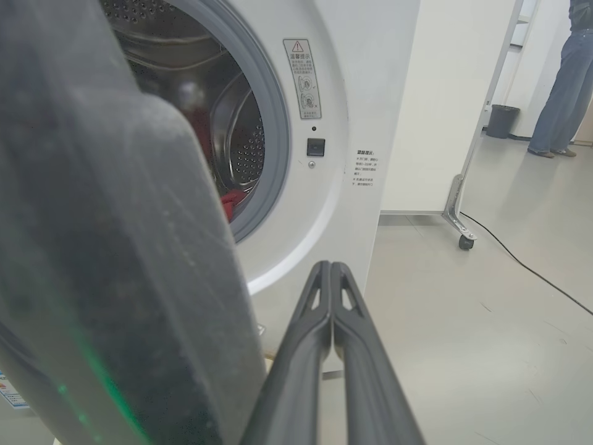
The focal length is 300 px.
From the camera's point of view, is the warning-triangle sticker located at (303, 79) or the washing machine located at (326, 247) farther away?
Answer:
the washing machine
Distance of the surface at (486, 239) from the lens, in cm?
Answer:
I'd say 103.9 cm.
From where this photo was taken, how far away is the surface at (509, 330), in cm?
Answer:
Depth: 68.2 cm.
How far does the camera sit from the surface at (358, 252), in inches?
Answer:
The depth is 16.5 in.
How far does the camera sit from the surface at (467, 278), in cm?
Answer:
About 85.0 cm.
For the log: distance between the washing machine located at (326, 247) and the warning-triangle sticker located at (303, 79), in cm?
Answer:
The distance is about 20.5 cm.
